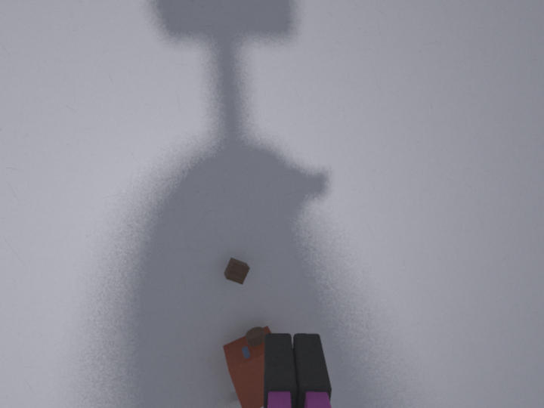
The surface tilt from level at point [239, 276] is 0°.
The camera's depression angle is 72°.
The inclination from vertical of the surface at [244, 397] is 90°.
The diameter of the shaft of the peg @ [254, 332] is 1.0 inches.
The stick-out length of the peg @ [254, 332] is 0.4 inches.
